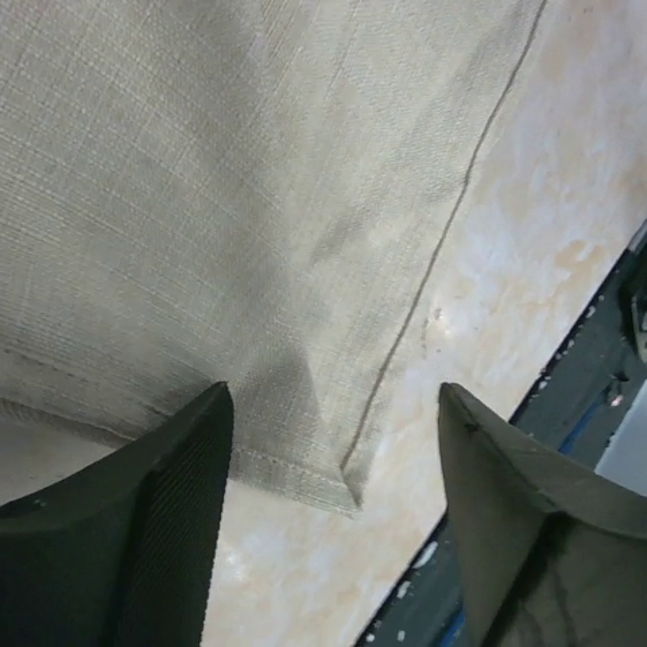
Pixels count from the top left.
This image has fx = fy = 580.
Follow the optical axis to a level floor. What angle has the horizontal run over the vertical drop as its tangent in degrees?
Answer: 45 deg
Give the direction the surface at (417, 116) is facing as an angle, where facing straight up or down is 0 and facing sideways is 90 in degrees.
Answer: 1 deg
